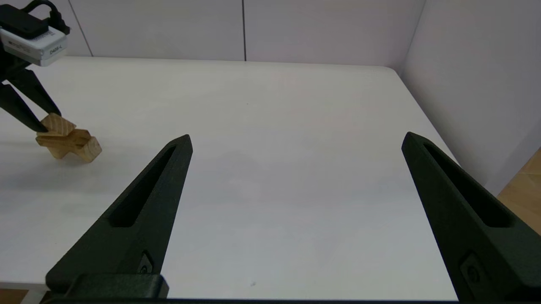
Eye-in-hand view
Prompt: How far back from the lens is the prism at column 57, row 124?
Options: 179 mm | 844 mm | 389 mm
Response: 389 mm

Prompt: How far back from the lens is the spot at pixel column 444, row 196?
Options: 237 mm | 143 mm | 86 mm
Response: 86 mm

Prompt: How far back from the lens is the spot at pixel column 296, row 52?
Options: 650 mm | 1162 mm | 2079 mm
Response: 650 mm

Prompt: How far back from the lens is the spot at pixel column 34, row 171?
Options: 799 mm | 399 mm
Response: 399 mm

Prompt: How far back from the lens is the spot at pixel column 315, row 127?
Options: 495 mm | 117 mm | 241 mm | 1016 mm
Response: 495 mm

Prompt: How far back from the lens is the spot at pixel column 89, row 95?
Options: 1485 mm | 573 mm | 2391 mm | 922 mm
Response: 573 mm

